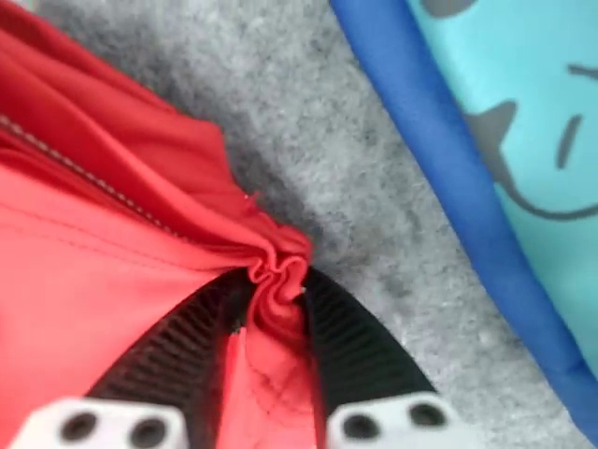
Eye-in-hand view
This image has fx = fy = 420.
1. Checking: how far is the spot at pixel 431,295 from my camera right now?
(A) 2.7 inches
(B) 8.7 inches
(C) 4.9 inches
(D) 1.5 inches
(C)
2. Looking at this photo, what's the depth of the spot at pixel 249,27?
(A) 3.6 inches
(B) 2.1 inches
(A)
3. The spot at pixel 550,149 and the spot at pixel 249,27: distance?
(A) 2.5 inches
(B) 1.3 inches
(A)
